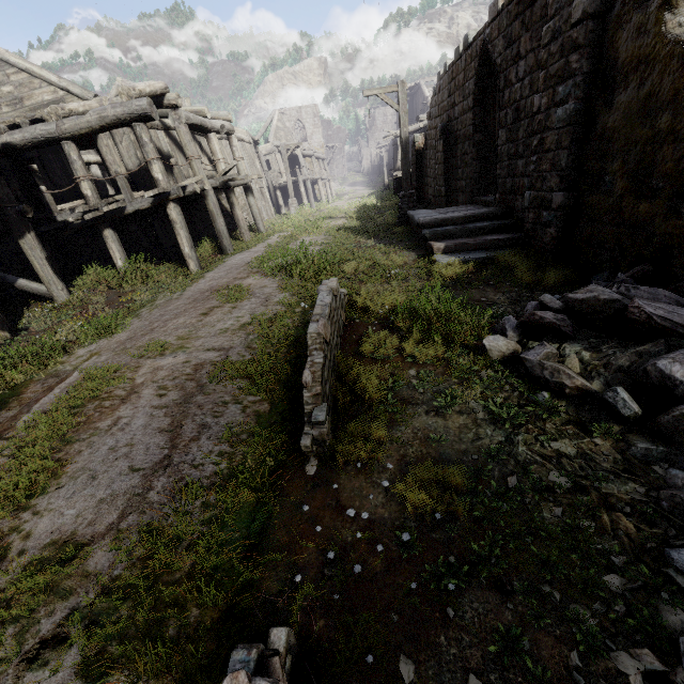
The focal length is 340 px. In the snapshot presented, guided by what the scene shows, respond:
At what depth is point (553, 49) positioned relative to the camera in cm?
628

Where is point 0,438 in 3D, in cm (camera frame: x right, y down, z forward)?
(-428, 121, 429)

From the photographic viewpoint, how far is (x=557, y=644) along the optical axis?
2094mm

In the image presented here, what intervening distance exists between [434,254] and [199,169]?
29.9 ft

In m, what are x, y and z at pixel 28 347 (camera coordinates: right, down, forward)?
(-6.41, 0.12, 6.98)

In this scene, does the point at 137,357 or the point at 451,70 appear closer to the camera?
the point at 137,357

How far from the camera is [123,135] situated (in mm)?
11844

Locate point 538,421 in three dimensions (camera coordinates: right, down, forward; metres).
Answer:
(2.06, 0.84, 3.60)

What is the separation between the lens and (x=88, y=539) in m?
2.89

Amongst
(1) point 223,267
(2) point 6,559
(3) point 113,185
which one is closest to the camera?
(2) point 6,559

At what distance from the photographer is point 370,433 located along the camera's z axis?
12.3 ft

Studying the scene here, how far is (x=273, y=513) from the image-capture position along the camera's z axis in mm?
3125

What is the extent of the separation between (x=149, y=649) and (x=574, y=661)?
254cm

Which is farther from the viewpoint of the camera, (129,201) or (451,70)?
(451,70)

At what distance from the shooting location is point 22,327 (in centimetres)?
870

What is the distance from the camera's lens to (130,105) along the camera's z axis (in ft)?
31.4

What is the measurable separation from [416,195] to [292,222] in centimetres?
768

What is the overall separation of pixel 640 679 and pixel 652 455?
1800 mm

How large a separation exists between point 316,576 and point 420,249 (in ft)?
29.4

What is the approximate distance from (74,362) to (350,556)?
5925 millimetres

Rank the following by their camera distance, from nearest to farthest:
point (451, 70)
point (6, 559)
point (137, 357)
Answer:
point (6, 559) < point (137, 357) < point (451, 70)

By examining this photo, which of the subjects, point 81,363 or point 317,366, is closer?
point 317,366

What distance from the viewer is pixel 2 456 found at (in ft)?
13.1
